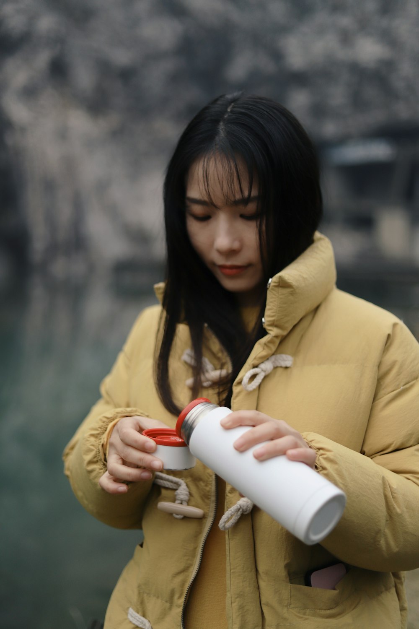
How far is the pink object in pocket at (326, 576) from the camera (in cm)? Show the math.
Edges: (310, 584), (346, 573)
Physical size: about 5.8 cm
Size in pixels = sqrt((346 - 310)^2 + (584 - 573)^2) = 38 px
Focal length: about 540 px
Depth = focal length * physical size / size in pixels = 540 * 5.8 / 38 = 82.4 cm
